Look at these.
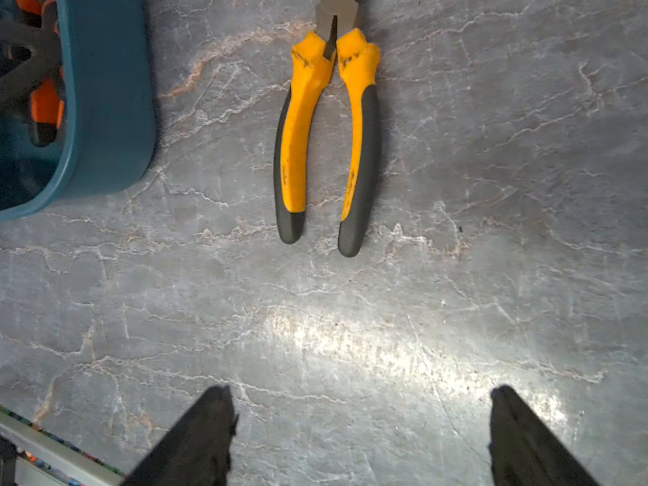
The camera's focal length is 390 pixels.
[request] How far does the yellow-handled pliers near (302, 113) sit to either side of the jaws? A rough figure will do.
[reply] Looks like 3 cm left.
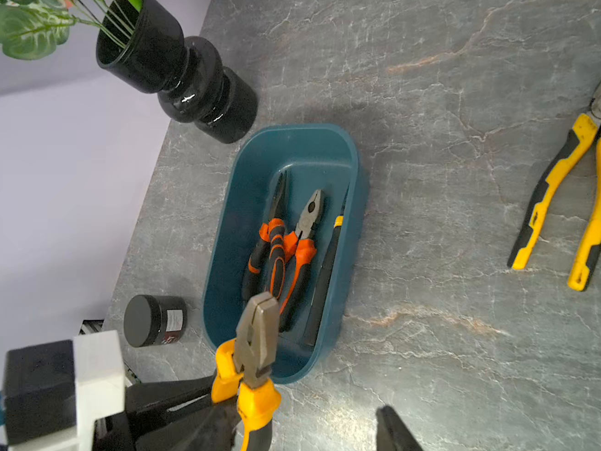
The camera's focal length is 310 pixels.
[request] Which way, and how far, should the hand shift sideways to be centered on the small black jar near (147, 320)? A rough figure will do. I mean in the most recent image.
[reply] About 21 cm left.
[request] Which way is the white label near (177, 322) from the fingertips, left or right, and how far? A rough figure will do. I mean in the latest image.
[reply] It's 18 cm left.
